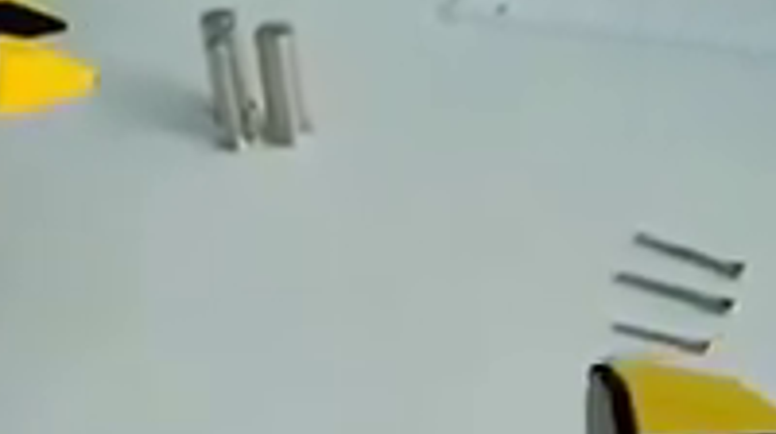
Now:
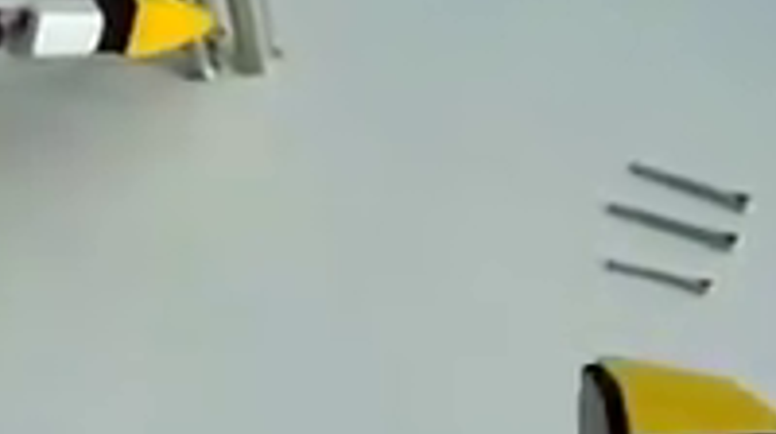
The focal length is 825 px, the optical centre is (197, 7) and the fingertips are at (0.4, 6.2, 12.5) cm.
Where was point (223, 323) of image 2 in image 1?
[254, 379]
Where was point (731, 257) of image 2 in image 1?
[728, 320]
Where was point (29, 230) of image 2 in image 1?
[60, 287]
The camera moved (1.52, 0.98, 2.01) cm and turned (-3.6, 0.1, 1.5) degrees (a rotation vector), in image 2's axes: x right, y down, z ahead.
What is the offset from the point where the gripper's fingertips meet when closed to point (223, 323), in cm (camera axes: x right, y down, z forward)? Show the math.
Same point in image 1: (254, 379)
Lens distortion: too large to triangulate
Estimated depth ≈ 27.0 cm
Right of the camera ≈ 0.9 cm
Down from the camera ≈ 10.9 cm
From the fingertips = (right, down, depth) - fingertips = (0.9, 10.9, 27.0) - (0.4, 6.2, 12.5) = (0.5, 4.7, 14.5) cm
Between the fingers? no
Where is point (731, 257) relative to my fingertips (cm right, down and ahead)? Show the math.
Same point in image 1: (728, 320)
Lens distortion: too large to triangulate
Estimated depth ≈ 23.5 cm
Right of the camera ≈ 18.7 cm
Down from the camera ≈ 8.8 cm
From the fingertips = (right, down, depth) - fingertips = (18.7, 8.8, 23.5) - (0.4, 6.2, 12.5) = (18.3, 2.6, 11.0) cm
Between the fingers? no
